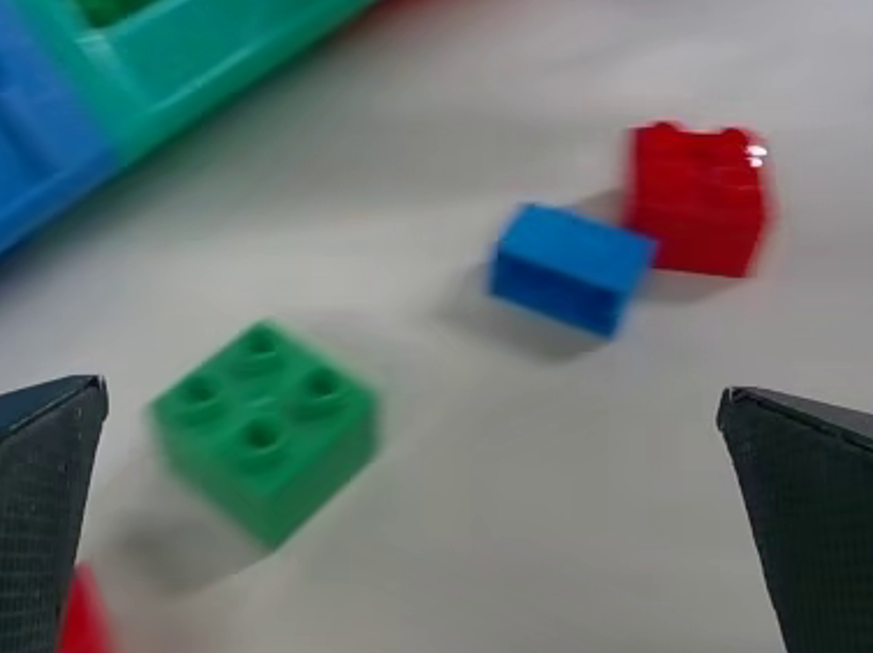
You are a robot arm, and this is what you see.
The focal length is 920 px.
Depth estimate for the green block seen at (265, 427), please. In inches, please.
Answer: 6.8 inches
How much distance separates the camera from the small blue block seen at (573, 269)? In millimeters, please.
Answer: 202 millimeters
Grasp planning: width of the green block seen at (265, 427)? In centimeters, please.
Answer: 3.4 centimeters
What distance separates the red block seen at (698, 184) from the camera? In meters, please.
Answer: 0.212 meters
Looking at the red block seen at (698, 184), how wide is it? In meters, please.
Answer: 0.032 meters
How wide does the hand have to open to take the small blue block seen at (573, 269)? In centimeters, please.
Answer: 3.2 centimeters
